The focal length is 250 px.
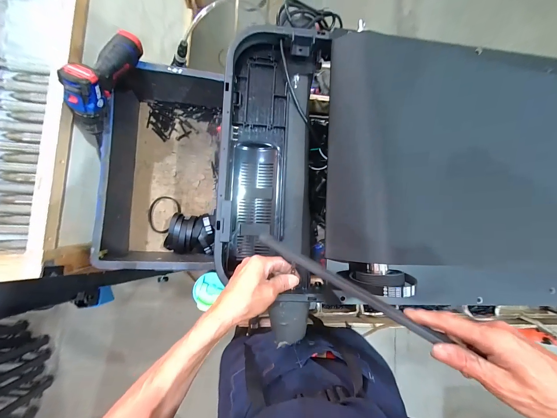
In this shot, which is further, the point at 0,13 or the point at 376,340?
the point at 376,340

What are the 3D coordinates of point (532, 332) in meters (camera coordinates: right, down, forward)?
(0.803, 0.389, 0.783)

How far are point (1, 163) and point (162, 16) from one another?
78.6 centimetres

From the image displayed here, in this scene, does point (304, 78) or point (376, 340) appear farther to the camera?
point (376, 340)

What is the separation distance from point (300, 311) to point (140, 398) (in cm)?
27.2

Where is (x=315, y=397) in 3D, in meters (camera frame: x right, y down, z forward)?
(0.052, 0.268, 0.353)

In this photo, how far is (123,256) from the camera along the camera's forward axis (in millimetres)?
640

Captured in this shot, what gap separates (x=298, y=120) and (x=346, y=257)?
27.3 cm

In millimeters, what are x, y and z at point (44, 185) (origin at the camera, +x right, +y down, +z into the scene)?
(-436, -43, 461)

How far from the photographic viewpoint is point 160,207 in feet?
2.353

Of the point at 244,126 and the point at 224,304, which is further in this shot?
the point at 244,126

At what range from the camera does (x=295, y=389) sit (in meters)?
0.372

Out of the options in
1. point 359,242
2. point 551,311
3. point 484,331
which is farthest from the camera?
point 551,311

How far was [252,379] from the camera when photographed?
40.9cm

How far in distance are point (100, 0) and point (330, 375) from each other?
0.938 metres

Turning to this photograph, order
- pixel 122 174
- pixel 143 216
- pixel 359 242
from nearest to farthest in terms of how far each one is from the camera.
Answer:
1. pixel 359 242
2. pixel 122 174
3. pixel 143 216

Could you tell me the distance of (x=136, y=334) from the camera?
117.2 centimetres

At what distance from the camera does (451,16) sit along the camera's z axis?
1.483 metres

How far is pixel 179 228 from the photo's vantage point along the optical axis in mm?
646

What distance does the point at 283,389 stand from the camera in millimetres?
372

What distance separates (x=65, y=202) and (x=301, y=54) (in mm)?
577

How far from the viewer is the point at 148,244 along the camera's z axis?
70.4 centimetres

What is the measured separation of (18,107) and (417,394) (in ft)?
7.172
